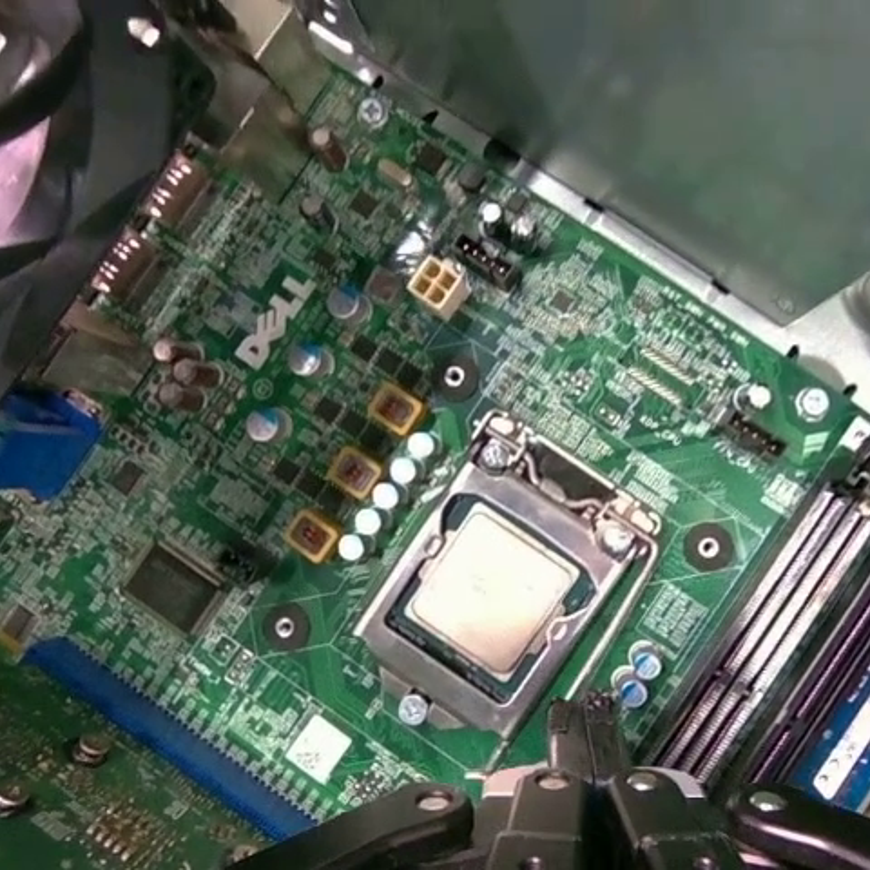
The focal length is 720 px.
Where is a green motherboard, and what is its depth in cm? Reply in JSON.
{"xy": [187, 562], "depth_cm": 17.8}
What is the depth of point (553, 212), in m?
0.181
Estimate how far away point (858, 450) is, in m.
0.167
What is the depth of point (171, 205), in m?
0.181
